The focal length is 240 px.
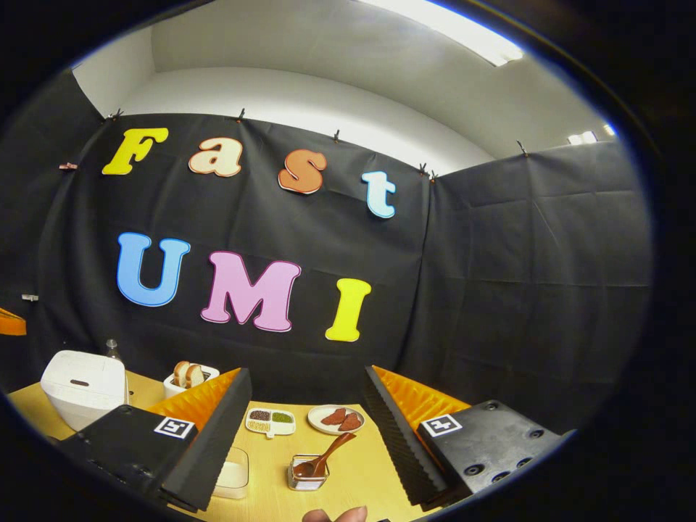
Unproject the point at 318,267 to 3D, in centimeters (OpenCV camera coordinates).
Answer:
(-11.9, 2.9, 94.6)

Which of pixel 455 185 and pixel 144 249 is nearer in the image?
pixel 144 249

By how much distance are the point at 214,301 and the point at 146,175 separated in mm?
678

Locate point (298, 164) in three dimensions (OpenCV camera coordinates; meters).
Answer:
(-0.211, -0.510, 0.970)

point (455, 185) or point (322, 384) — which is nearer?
point (322, 384)

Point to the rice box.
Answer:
[234, 475]

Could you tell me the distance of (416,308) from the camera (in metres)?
1.13

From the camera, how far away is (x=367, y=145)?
126.6 centimetres

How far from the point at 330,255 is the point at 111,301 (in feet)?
3.13

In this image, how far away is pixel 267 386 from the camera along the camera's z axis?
0.79 metres

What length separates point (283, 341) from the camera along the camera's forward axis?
2.776 feet

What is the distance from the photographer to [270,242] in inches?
34.19

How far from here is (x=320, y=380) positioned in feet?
2.91

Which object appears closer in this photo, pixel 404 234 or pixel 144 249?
pixel 144 249

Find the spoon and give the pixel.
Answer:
(318,463)

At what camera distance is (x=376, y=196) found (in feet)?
3.73

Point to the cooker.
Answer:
(82, 388)

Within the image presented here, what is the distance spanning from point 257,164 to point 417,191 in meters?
0.91

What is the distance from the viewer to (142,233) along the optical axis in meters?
0.62

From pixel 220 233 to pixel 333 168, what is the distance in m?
0.64
